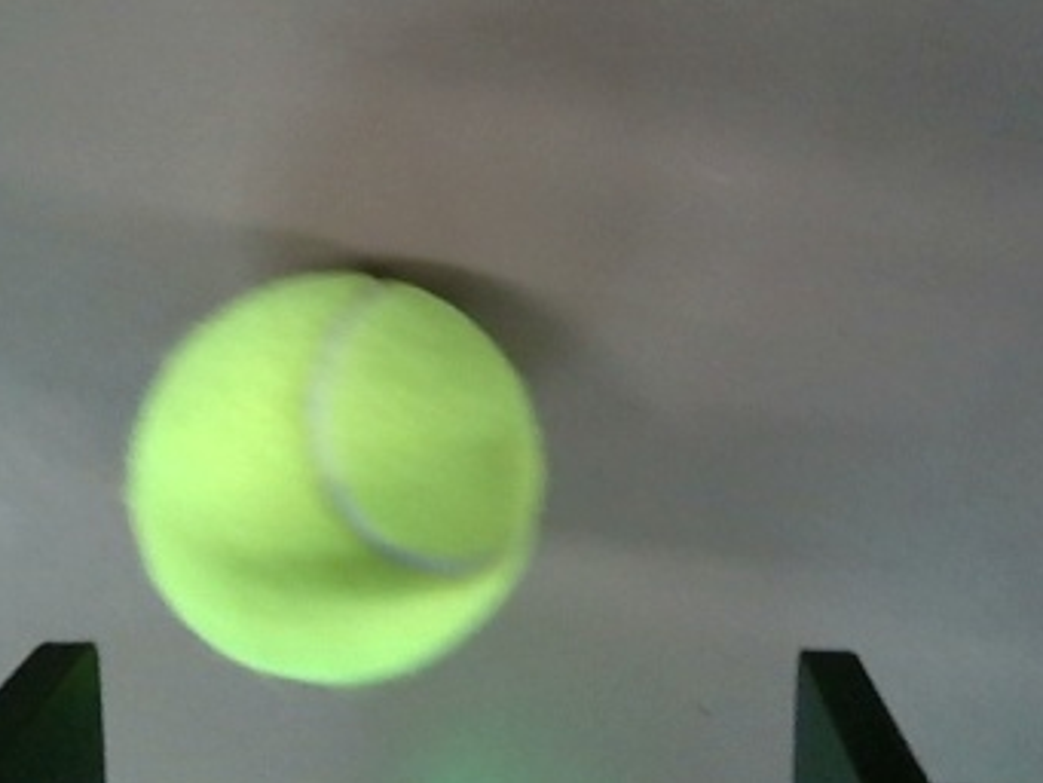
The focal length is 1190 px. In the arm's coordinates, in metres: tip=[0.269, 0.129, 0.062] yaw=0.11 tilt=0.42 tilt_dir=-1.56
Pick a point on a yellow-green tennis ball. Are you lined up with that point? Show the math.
Yellow-green tennis ball: pixel (334, 454)
Where the gripper would land: (474, 528)
Gap right in the picture ≈ -0.021 m
Gap up in the picture ≈ 0.014 m
Picture right, in the arm's axes = (cos(yaw), sin(yaw)) = (cos(0.11), sin(0.11)) = (0.994, 0.110)
Picture up, in the arm's axes = (-sin(yaw), cos(yaw)) = (-0.110, 0.994)
Move = gap right × picture right + gap up × picture up = -0.021 × (0.994, 0.110) + 0.014 × (-0.110, 0.994) = (-0.022, 0.012) m
Goal = tip + move = (0.269, 0.129) + (-0.022, 0.012) = (0.247, 0.141) m
Distance to move = √((-0.022)² + 0.012²) = 0.025 m
Lined up (within 0.02 m)? 0.025 ≥ 0.02, so no
